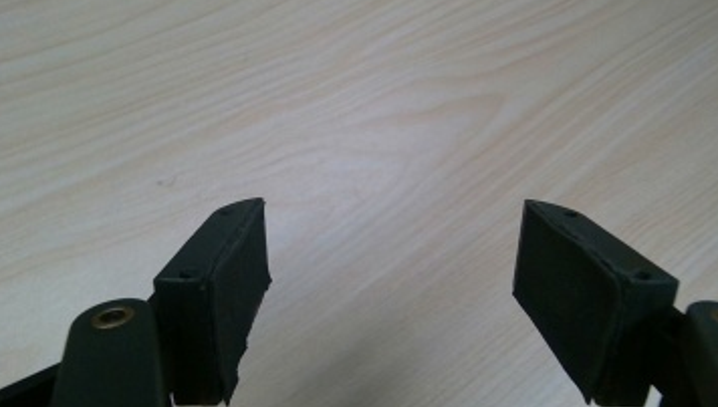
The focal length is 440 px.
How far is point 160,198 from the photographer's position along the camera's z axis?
161 mm

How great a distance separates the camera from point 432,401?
0.134 metres

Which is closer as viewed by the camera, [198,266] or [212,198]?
[198,266]

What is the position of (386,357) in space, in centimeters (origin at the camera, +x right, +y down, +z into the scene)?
(0.9, 5.0, 14.0)

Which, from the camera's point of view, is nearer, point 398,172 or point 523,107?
point 398,172

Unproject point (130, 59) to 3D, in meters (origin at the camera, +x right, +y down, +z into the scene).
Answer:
(-0.102, -0.064, 0.195)

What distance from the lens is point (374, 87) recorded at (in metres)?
0.197

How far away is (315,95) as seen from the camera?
19.2 centimetres

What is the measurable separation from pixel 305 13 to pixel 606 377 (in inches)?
8.03

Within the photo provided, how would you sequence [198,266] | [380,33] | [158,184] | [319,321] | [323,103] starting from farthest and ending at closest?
[380,33] → [323,103] → [158,184] → [319,321] → [198,266]

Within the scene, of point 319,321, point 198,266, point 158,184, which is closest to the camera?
point 198,266

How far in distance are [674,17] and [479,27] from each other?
0.115 meters

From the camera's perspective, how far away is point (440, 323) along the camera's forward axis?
0.147 meters

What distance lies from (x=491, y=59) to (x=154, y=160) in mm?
158

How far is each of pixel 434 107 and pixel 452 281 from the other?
0.080 m

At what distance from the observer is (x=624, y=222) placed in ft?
0.562

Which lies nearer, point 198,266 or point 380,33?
point 198,266

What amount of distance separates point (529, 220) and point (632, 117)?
0.464 feet

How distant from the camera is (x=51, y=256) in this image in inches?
5.80

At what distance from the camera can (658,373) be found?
2.70 inches

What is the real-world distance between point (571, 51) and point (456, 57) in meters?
0.061

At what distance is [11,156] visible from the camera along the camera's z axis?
0.542ft

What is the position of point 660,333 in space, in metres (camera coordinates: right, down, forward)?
(0.048, 0.021, 0.069)
